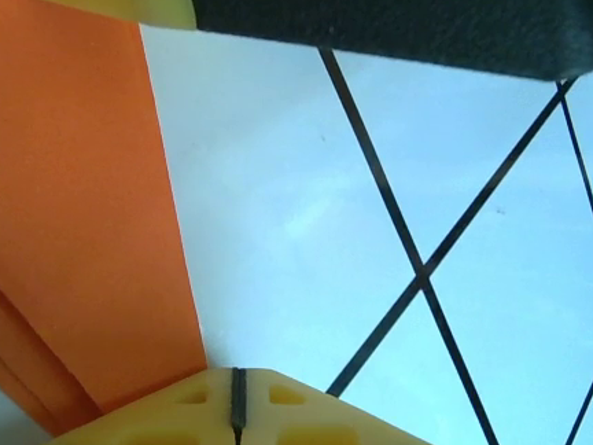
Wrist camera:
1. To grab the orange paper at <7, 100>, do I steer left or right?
left
